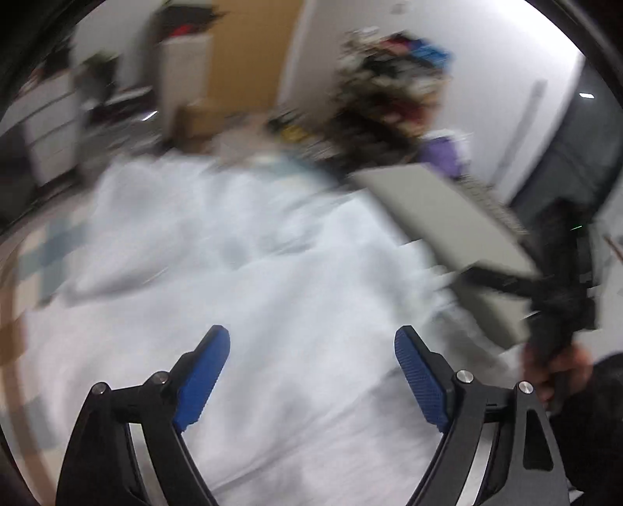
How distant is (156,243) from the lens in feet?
0.729

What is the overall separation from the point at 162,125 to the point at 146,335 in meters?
1.356

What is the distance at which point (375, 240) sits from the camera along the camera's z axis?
32.9cm

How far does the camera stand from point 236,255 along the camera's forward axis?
0.267 meters

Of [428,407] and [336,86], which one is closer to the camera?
[428,407]

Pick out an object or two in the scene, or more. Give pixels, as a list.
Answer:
- slab (448,222)

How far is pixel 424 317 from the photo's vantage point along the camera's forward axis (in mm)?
291

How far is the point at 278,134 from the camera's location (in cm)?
143.9

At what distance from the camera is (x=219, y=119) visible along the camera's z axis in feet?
3.184

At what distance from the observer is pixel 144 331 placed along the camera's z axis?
197mm

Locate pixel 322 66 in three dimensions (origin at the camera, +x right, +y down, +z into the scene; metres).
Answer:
(0.084, -1.615, 1.431)

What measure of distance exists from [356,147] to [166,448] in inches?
59.04

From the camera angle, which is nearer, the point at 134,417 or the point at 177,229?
the point at 134,417

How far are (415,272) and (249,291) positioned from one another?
0.704ft

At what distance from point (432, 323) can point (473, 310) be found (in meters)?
0.086

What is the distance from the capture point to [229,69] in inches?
52.01

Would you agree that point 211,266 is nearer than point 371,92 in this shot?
Yes

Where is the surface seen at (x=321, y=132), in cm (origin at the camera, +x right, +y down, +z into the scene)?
(6.8, -98.1, 155.9)
